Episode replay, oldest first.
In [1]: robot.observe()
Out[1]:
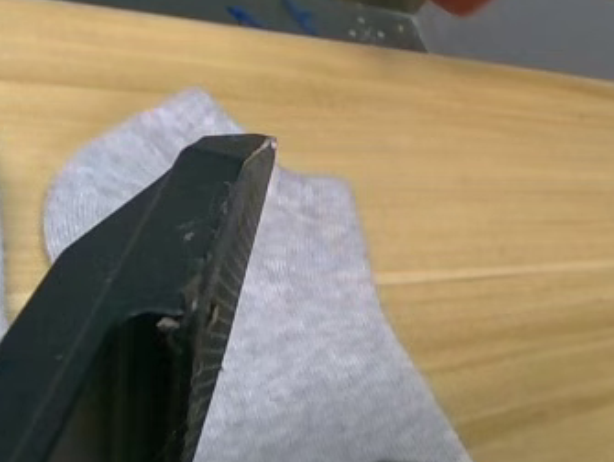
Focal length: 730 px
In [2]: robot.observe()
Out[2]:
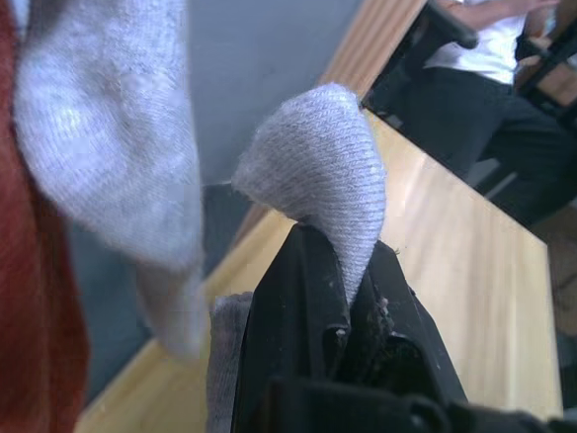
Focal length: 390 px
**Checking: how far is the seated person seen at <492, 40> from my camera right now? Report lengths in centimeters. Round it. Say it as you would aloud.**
Ninety-eight centimetres

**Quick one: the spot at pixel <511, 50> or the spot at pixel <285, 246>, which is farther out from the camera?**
The spot at pixel <511, 50>

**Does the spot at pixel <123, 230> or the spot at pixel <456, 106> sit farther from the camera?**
The spot at pixel <456, 106>

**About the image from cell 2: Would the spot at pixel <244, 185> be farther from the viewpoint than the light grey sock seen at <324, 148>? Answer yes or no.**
Yes

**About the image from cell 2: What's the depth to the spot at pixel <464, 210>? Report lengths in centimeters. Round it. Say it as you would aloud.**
Forty-two centimetres

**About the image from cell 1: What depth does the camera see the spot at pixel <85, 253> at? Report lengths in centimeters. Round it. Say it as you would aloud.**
Seven centimetres

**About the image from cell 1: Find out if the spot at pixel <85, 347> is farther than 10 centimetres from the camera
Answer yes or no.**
No

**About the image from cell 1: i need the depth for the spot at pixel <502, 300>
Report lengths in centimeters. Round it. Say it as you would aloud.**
Thirty centimetres

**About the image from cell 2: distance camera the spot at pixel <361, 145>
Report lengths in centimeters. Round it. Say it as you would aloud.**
Seven centimetres

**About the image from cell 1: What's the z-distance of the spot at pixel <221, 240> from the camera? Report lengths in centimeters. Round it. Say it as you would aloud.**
Seven centimetres

